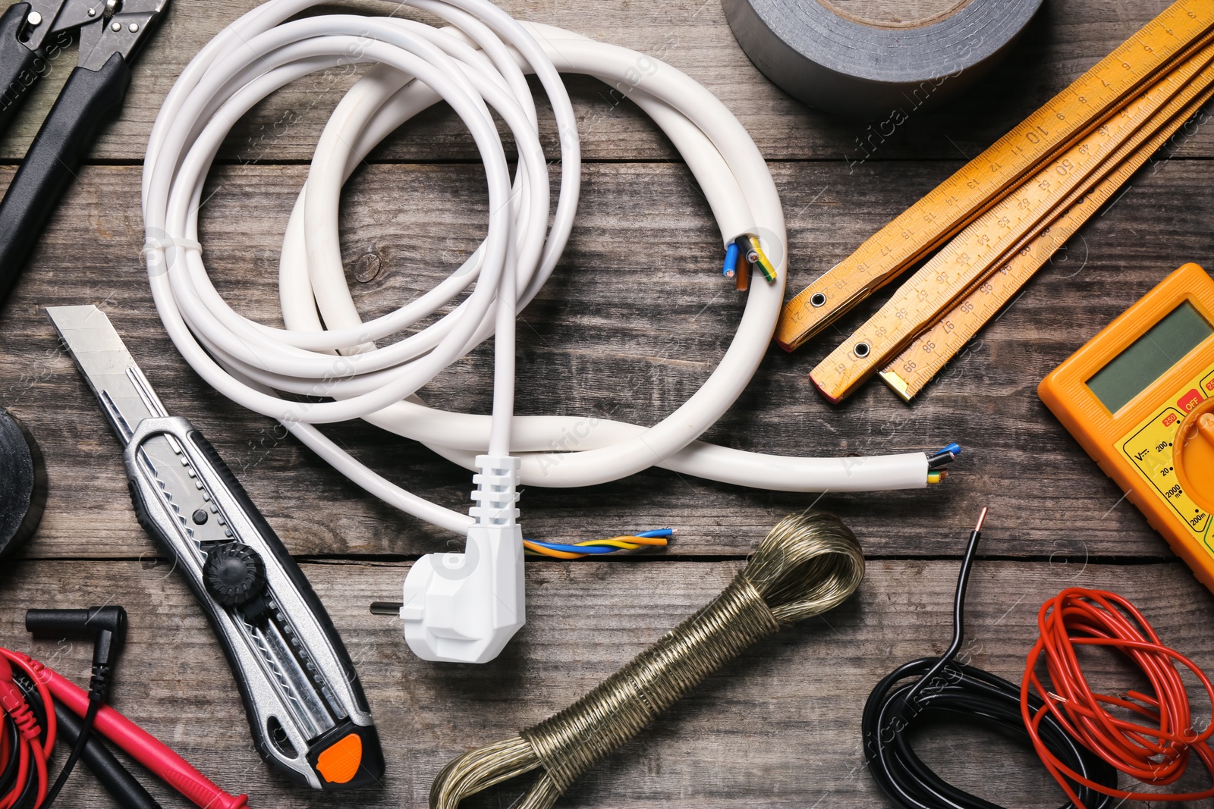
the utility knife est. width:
3.1 cm.
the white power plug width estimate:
3.1 cm.
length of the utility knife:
16.9 cm.
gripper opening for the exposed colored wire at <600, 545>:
0.4 cm.
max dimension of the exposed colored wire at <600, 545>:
4.5 cm.
